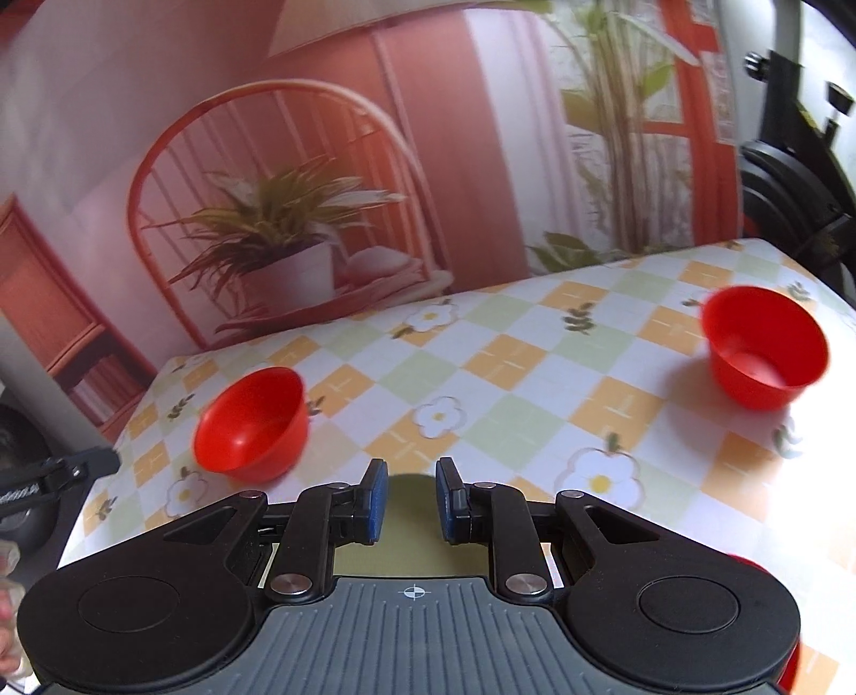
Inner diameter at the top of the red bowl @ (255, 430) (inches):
4.2
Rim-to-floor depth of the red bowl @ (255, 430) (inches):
1.9
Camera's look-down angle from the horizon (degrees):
37
